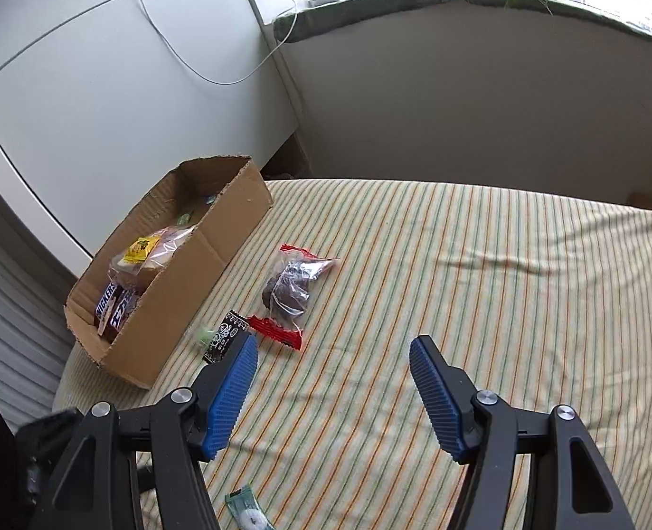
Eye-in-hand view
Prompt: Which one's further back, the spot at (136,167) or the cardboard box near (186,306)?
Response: the spot at (136,167)

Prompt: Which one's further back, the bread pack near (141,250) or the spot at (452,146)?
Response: the spot at (452,146)

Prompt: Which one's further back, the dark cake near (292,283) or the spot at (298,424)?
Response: the dark cake near (292,283)

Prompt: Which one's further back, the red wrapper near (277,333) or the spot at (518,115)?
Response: the spot at (518,115)

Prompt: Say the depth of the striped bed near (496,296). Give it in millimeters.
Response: ~186 millimeters

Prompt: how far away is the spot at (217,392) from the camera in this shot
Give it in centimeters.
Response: ~7.6 centimeters

